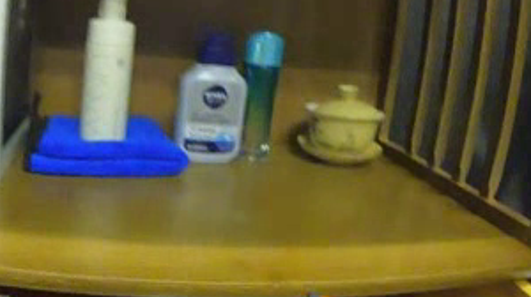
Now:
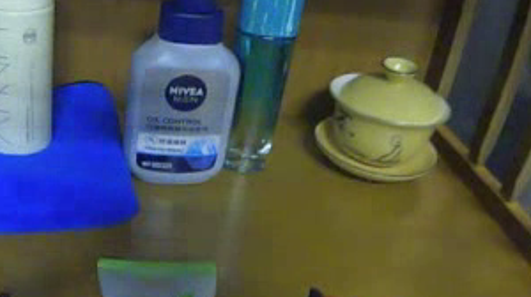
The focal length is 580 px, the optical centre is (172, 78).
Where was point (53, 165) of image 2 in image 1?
[132, 142]
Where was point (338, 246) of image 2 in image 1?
[317, 187]
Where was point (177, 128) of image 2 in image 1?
[210, 120]
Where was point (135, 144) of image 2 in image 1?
[183, 132]
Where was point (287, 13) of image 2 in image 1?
[275, 51]
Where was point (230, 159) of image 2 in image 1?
[243, 149]
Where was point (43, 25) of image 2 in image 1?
[128, 58]
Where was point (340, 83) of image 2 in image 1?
[311, 106]
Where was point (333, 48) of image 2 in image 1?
[306, 91]
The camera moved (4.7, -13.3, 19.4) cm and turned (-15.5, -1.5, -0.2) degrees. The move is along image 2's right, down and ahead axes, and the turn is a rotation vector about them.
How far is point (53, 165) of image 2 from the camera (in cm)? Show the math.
Same point in image 1: (132, 142)
Lens distortion: too large to triangulate
Depth ≈ 32.1 cm
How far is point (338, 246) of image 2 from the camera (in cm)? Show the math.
Same point in image 1: (317, 187)
Lens distortion: too large to triangulate
Depth ≈ 30.5 cm
